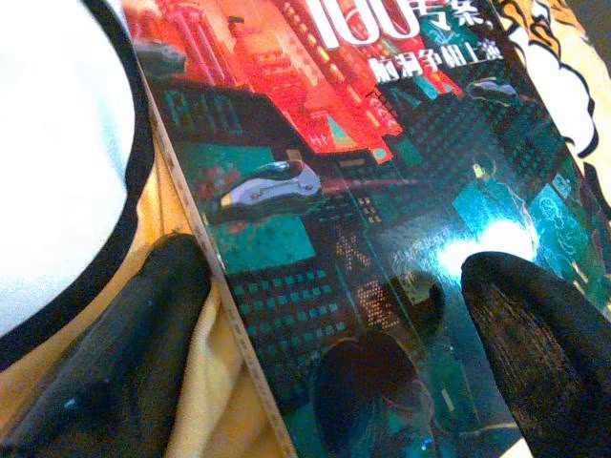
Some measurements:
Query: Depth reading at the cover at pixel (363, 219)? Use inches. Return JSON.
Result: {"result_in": 4}
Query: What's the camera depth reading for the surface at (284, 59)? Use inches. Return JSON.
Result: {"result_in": 4}
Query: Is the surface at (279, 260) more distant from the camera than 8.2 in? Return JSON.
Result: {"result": false}
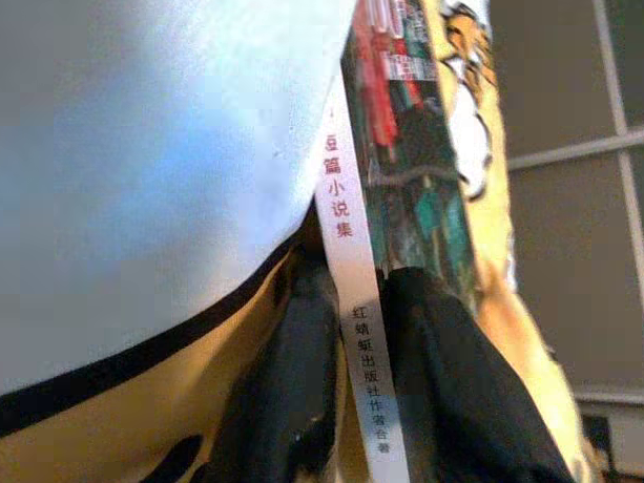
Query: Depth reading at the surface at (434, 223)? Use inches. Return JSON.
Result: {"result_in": 6}
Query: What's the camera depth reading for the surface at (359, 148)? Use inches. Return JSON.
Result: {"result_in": 4}
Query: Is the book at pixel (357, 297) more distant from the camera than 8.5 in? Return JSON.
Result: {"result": false}
